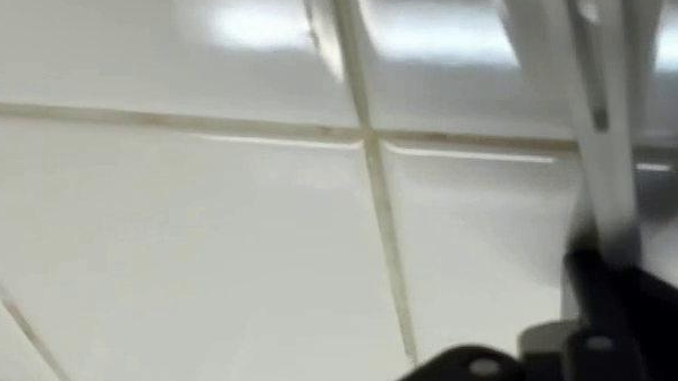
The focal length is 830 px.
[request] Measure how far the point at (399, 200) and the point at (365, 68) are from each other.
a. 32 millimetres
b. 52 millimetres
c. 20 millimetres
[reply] a
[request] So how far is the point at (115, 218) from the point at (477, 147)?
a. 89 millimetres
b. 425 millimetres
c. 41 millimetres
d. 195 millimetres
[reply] a
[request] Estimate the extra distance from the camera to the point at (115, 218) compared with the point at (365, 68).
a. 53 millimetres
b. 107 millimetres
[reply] a
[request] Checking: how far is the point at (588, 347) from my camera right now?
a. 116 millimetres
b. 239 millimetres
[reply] a
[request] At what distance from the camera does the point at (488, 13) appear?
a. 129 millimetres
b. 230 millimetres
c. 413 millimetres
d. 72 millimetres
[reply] a
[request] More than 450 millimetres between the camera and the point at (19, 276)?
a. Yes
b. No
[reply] b
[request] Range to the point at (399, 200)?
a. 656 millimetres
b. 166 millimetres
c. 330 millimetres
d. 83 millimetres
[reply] b
